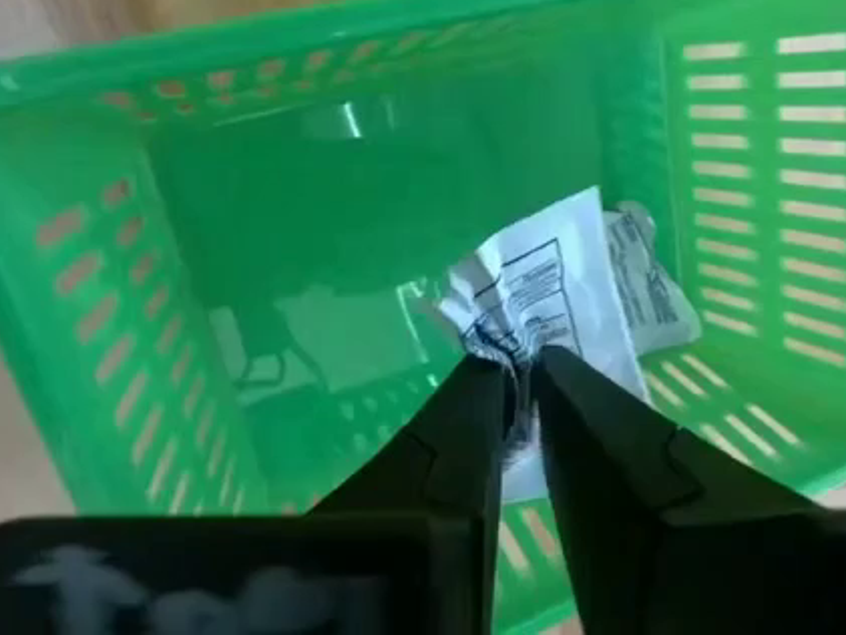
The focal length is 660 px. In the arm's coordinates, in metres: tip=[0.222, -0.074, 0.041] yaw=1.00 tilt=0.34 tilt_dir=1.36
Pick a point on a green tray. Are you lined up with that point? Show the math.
Green tray: at (214, 189)
Spot straight below the gripper: (444, 297)
Gap right in the image ~ -0.049 m
Gap up in the image ~ 0.029 m
Image right, in the arm's axes = (cos(yaw), sin(yaw)) = (cos(1.00), sin(1.00)) = (0.540, 0.841)
Image up, in the arm's axes = (-sin(yaw), cos(yaw)) = (-0.841, 0.540)
Move = gap right * image right + gap up * image up = -0.049 * (0.540, 0.841) + 0.029 * (-0.841, 0.540) = (-0.051, -0.026) m
Goal = tip + move = (0.222, -0.074) + (-0.051, -0.026) = (0.171, -0.100) m
Distance to move = sqrt((-0.051)**2 + (-0.026)**2) = 0.057 m
Lined up (within 0.02 m)? 0.057 >= 0.02, so no
